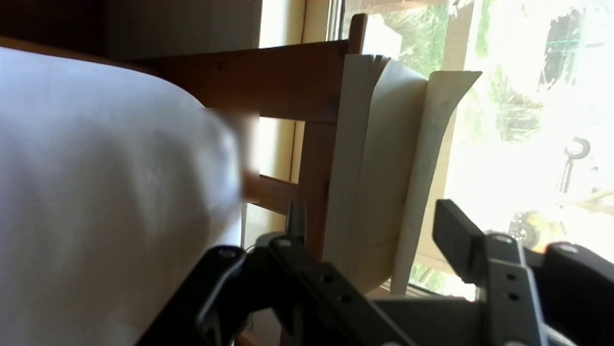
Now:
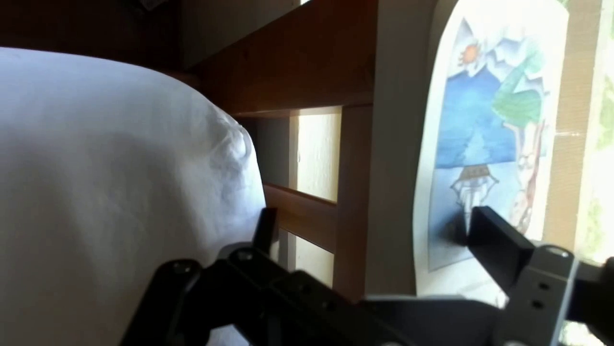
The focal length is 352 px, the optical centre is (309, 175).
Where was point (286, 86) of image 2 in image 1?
[260, 99]
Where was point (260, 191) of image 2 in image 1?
[237, 173]
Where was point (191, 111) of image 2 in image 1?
[195, 113]
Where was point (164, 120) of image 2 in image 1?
[181, 120]
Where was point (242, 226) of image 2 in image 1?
[228, 197]
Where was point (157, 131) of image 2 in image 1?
[178, 129]
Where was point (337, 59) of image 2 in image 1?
[306, 91]
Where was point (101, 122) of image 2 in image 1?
[145, 121]
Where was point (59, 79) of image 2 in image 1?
[112, 87]
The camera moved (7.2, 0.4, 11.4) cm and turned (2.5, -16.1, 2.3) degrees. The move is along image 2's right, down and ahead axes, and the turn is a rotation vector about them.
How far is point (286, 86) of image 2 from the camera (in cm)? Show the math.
Match in image 1: (260, 99)
Lens distortion: small
Corrected for the turn = (260, 99) rotated by (-2.5, 16.1, -2.3) degrees = (357, 115)
Disparity in x = 357 − 286 = 71 px
Pixels from centre = 357 − 309 = 48 px
Depth = (focal length × move right − pixels from centre × move ahead) ÷ disparity = (352 × 7.2 − 48 × 11.4) ÷ 71 = (2534.4 − 547.2) ÷ 71 = 1987.2 ÷ 71 = 28.0 cm
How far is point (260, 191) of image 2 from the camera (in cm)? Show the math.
Match in image 1: (237, 173)
Lens distortion: small
Corrected for the turn = (237, 173) rotated by (-2.5, 16.1, -2.3) degrees = (337, 189)
Disparity in x = 337 − 260 = 77 px
Pixels from centre = 337 − 309 = 28 px
Depth = (focal length × move right − pixels from centre × move ahead) ÷ disparity = (352 × 7.2 − 28 × 11.4) ÷ 77 = (2534.4 − 319.2) ÷ 77 = 2215.2 ÷ 77 = 28.8 cm
